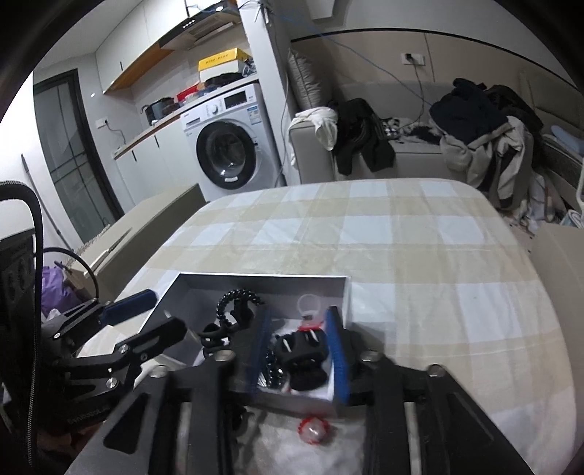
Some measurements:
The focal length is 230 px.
Pixel (380, 112) appears at a camera distance of 122.1 centimeters.
The segment joining pixel (342, 126) and the table seen at (402, 238) has a length of 94.1 centimeters.
Of the table seen at (402, 238) and pixel (392, 93), the one nearer the lens is the table seen at (402, 238).
The distance from pixel (229, 253) to pixel (392, 93) is 148.9 centimeters.
As for pixel (310, 165) and pixel (483, 326), the farther away is pixel (310, 165).
